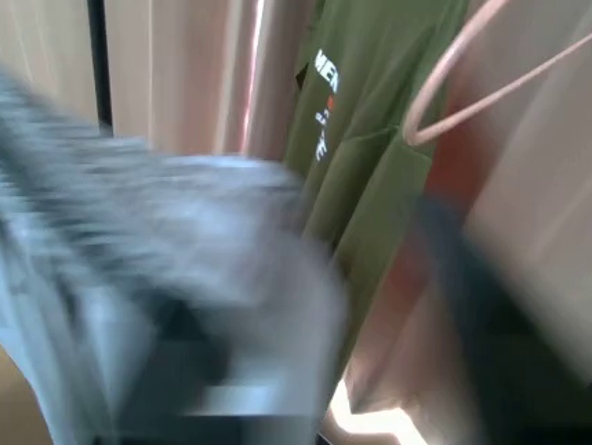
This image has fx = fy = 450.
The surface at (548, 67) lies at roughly 47.5 cm from the camera.
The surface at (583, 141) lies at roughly 49.7 cm from the camera.
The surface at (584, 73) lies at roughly 46.1 cm from the camera.
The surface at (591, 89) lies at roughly 46.4 cm from the camera.
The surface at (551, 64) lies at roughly 47.2 cm from the camera.
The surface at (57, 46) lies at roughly 87.3 cm from the camera.
